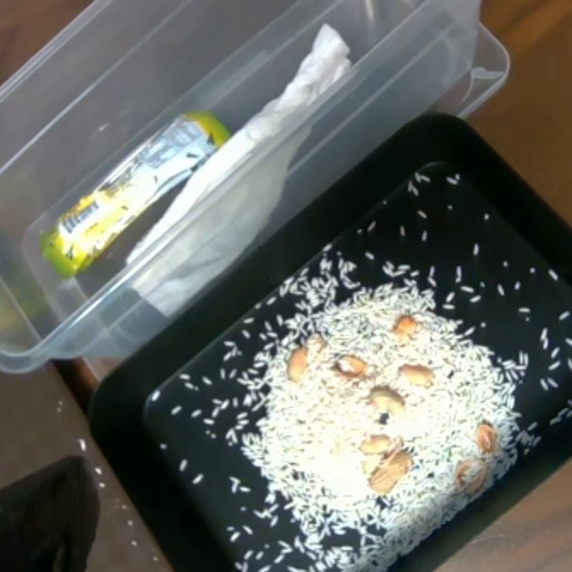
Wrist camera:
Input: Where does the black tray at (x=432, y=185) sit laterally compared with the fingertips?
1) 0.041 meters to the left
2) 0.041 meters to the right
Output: 2) 0.041 meters to the right
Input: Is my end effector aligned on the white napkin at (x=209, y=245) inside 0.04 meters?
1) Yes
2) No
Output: 2) No
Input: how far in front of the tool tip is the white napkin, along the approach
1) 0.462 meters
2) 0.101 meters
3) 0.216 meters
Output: 3) 0.216 meters
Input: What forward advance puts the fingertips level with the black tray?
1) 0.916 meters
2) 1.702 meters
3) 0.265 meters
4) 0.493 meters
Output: 3) 0.265 meters
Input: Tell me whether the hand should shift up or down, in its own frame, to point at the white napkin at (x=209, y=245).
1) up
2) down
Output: 2) down
